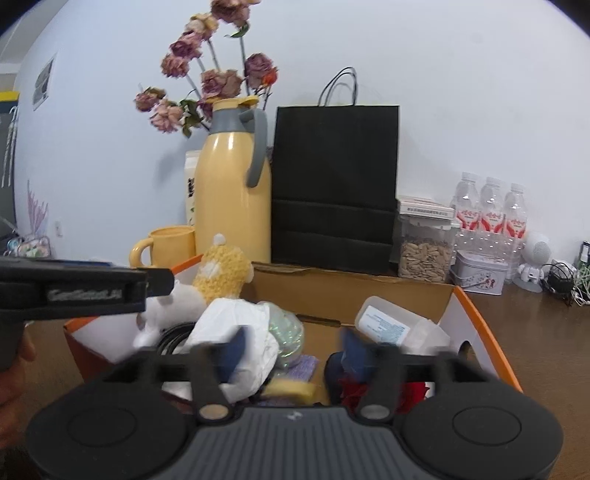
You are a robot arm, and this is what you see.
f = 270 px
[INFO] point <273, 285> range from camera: 0.345 m
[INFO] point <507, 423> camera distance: 0.041 m
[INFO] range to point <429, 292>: 0.289 m
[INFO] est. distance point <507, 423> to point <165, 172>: 0.906 m
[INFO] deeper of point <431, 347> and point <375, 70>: point <375, 70>
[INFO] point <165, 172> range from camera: 0.750 m
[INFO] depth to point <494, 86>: 0.402 m
